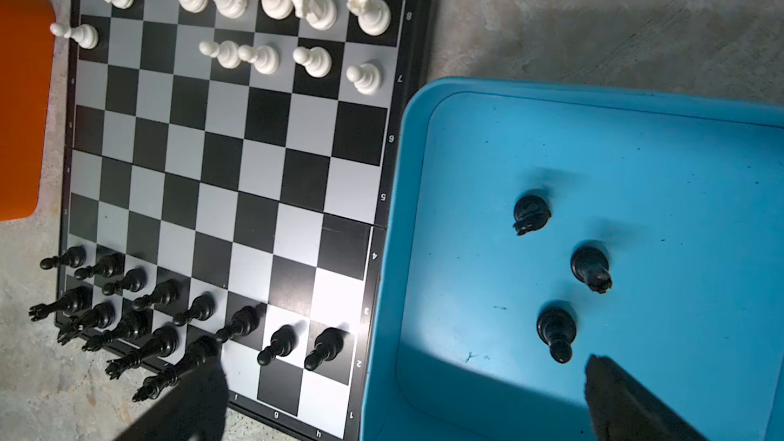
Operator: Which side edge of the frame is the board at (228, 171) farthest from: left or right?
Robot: Right.
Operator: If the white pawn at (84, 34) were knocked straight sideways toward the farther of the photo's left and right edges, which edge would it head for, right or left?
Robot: Right.
